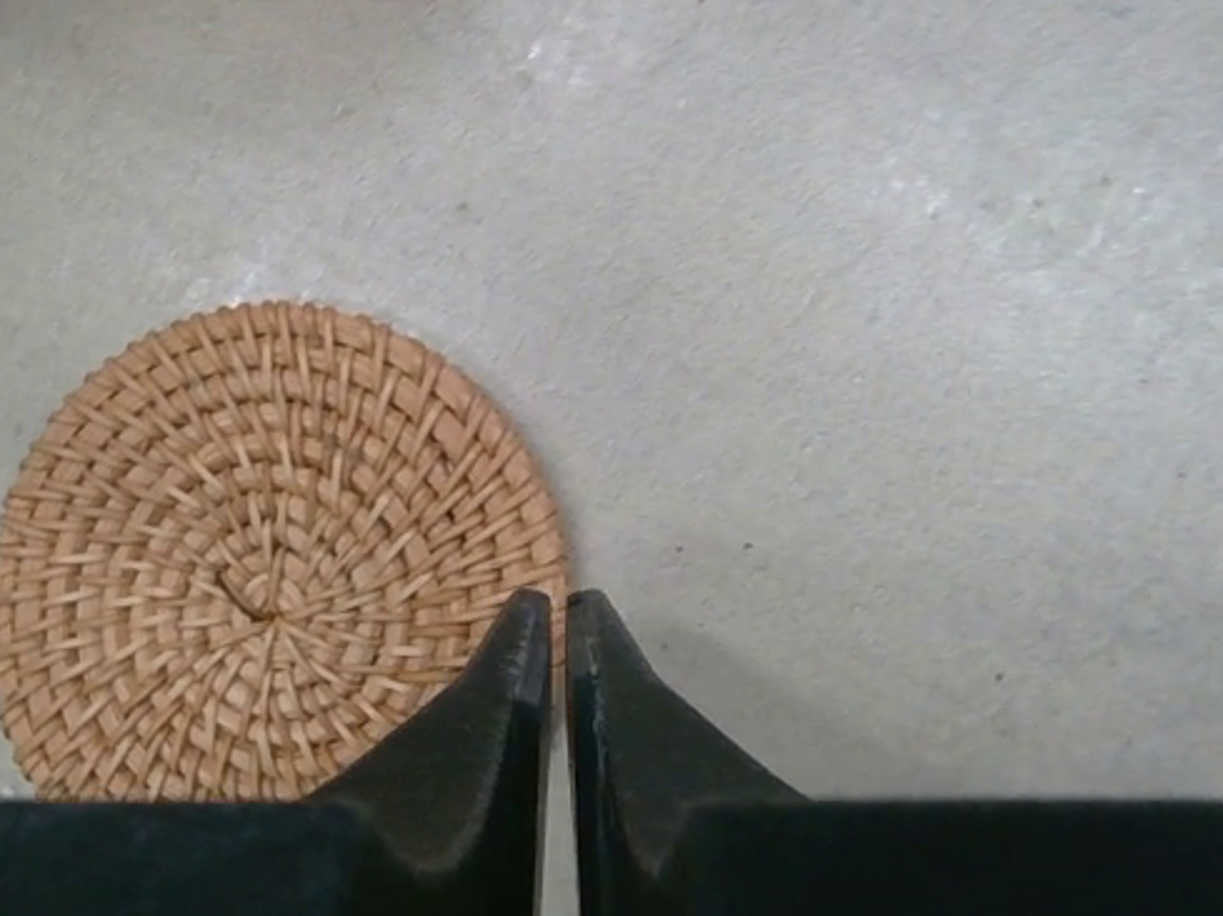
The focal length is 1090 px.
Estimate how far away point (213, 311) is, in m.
0.181
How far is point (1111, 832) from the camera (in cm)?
4.2
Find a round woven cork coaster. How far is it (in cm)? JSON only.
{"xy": [278, 509], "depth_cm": 17.7}
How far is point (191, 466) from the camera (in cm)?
17.9
